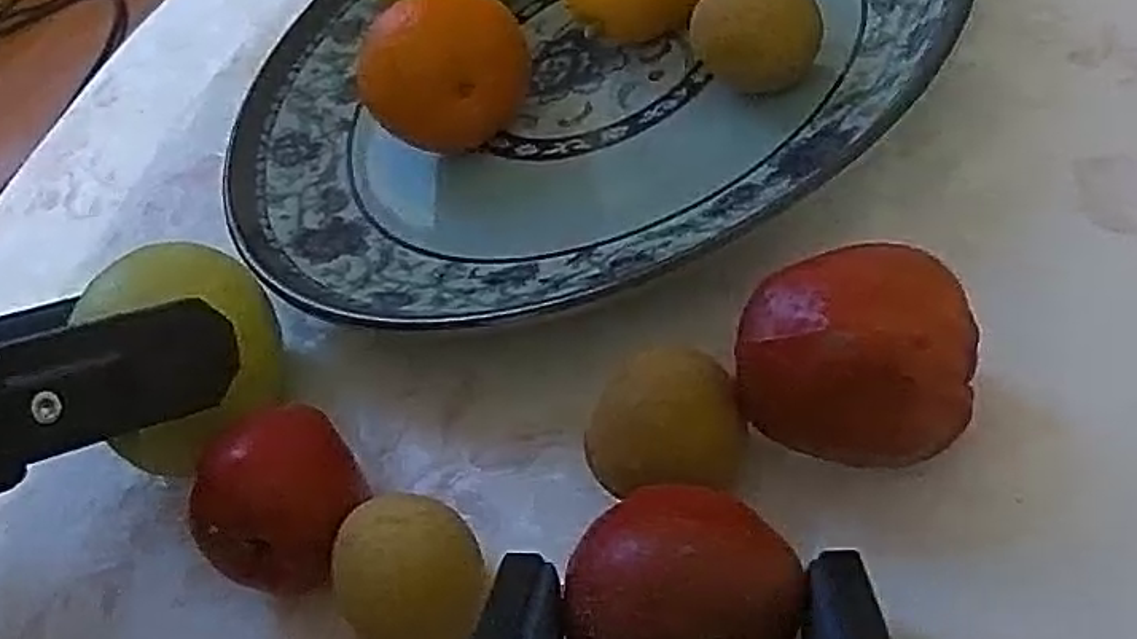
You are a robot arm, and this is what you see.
Query: Pretend the robot grabs the dull brown round fruit seen at (663, 419) and brings it to the red apple seen at (273, 493). Does the gripper carry it left or right in the frame?
Result: left
Query: At a 0.01 metres opening, is the red fruit seen at (857, 348) narrow enough for the gripper fingers? Answer yes or no.
Result: no
Query: Relative to the red apple seen at (273, 493), is the red fruit seen at (857, 348) up or down in the image?
Result: up
Query: In the wrist camera image, does the red fruit seen at (857, 348) need to be moved right or left to be at the dull brown round fruit seen at (663, 419)?
Result: left
